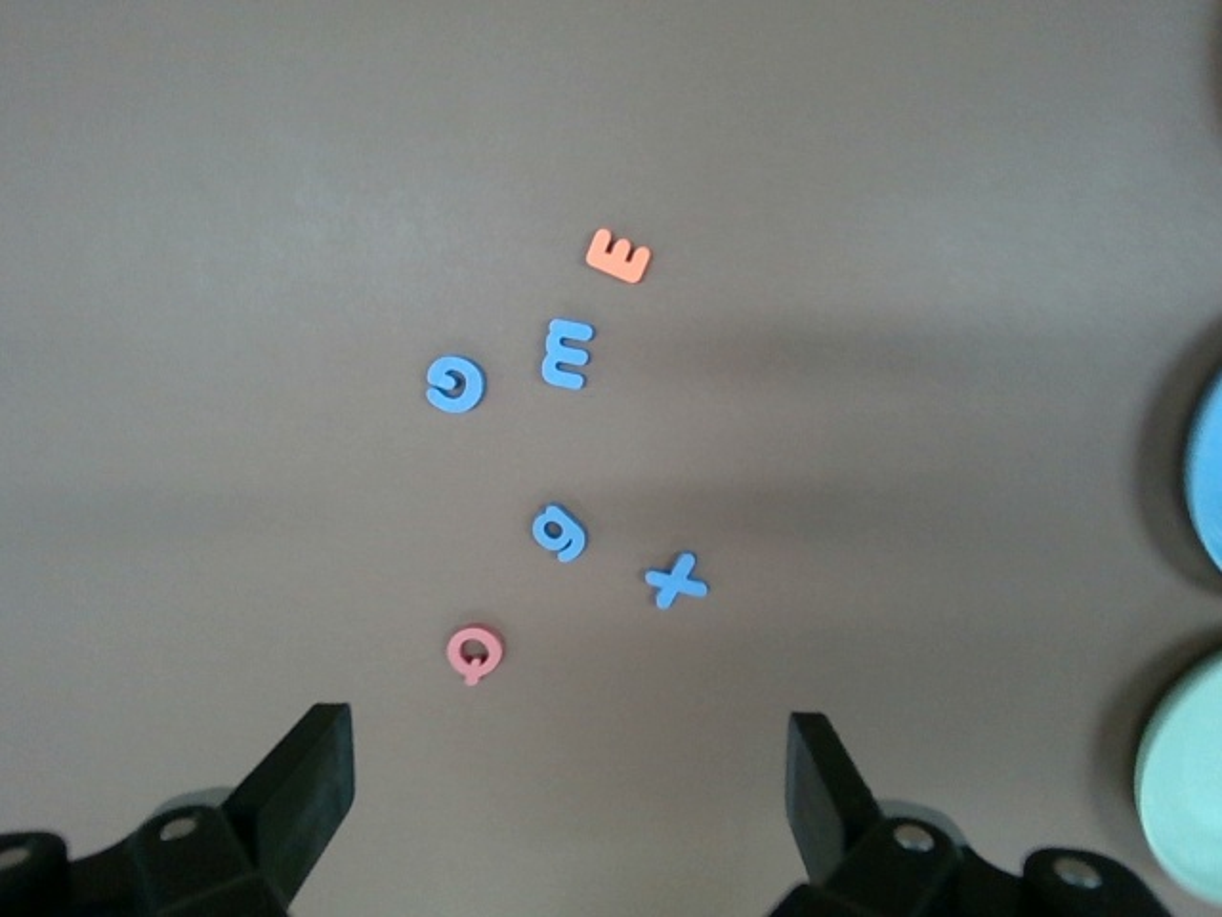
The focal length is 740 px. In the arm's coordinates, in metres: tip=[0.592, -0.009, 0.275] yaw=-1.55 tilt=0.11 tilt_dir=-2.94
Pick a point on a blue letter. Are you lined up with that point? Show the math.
Blue letter: at (562, 329)
Where the gripper would land: (589, 481)
Offset right in the picture ~ -0.012 m
Offset up in the picture ~ 0.089 m
Picture right, in the arm's axes = (cos(yaw), sin(yaw)) = (cos(-1.55), sin(-1.55)) = (0.021, -1.000)
Picture up, in the arm's axes = (-sin(yaw), cos(yaw)) = (1.000, 0.021)
Move = offset right * picture right + offset up * picture up = -0.012 * (0.021, -1.000) + 0.089 * (1.000, 0.021) = (0.089, 0.014) m
Target = tip + move = (0.592, -0.009) + (0.089, 0.014) = (0.681, 0.005) m
Distance to move = sqrt(0.089**2 + 0.014**2) = 0.090 m
Lined up (within 0.02 m)? 0.090 >= 0.02, so no
